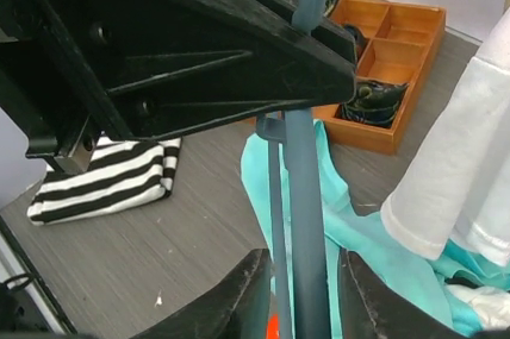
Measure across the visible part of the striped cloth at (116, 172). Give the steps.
Actual size ≈ 21.3 cm
Endpoints: (41, 187), (178, 161)
Apparent size = √((178 − 41)² + (187 − 161)²) = 139 px
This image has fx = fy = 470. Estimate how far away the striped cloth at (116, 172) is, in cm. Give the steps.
Distance from the camera = focal length × actual size ÷ apparent size = 470 × 21.3 ÷ 139 = 72.0 cm
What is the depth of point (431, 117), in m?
0.668
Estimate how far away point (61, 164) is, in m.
0.149
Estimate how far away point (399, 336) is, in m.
0.078
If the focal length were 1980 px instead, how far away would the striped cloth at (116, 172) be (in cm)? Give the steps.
Distance from the camera = focal length × actual size ÷ apparent size = 1980 × 21.3 ÷ 139 = 303.4 cm
